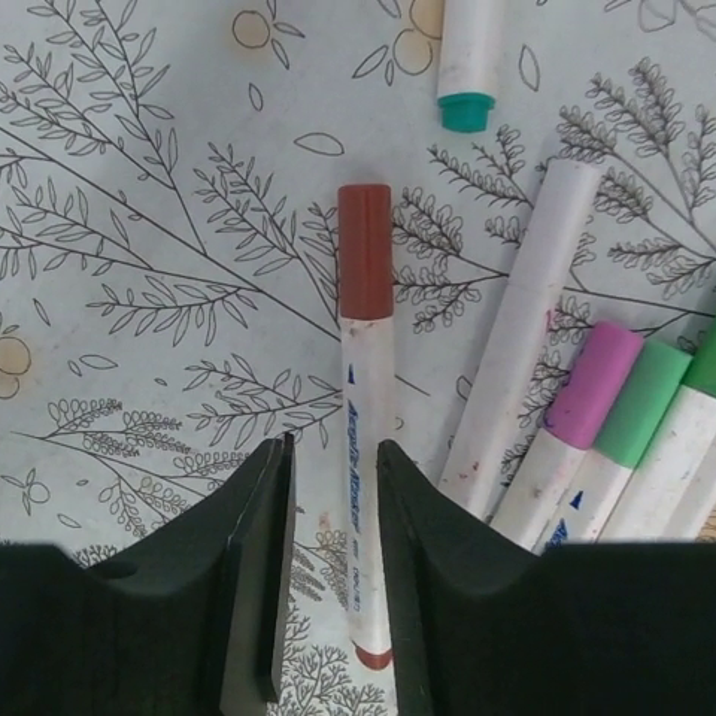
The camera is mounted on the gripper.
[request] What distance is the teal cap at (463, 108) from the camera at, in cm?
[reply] 14.1
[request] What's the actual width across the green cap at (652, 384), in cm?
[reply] 1.1
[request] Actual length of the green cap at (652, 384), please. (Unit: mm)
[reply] 30
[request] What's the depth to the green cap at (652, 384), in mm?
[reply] 151
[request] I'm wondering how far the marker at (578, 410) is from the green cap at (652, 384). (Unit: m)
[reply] 0.018
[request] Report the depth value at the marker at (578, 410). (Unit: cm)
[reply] 15.4
